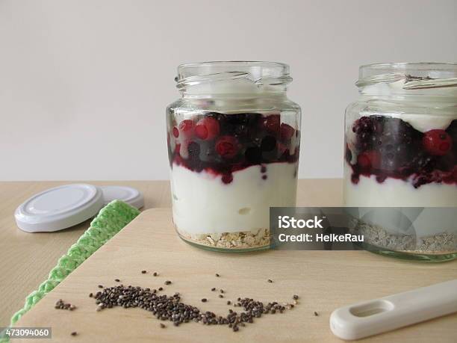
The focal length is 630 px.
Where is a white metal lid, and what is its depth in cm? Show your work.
Position in the image: (59, 208)
Endpoints: (16, 220), (101, 196)
Apparent size = √((101 - 16)² + (220 - 196)²) = 88 px
Actual size ≈ 6.1 cm
Depth = focal length × actual size / apparent size = 630 × 6.1 / 88 = 43.7 cm
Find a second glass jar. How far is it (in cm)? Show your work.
Position in the image: (232, 152)
Endpoints: (223, 249), (240, 61)
Apparent size = √((240 - 223)² + (249 - 61)²) = 189 px
Actual size ≈ 9.9 cm
Depth = focal length × actual size / apparent size = 630 × 9.9 / 189 = 33.0 cm
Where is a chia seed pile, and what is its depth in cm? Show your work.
Position in the image: (185, 310)
Endpoints: (89, 295), (293, 307)
Apparent size = √((293 - 89)² + (307 - 295)²) = 204 px
Actual size ≈ 9.3 cm
Depth = focal length × actual size / apparent size = 630 × 9.3 / 204 = 28.7 cm
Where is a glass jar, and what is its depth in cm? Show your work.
Position in the image: (404, 160)
Endpoints: (399, 63), (407, 257)
Apparent size = √((407 - 399)² + (257 - 63)²) = 194 px
Actual size ≈ 9.7 cm
Depth = focal length × actual size / apparent size = 630 × 9.7 / 194 = 31.5 cm
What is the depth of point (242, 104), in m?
0.324
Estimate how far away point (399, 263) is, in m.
0.330
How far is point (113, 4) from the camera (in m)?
0.585
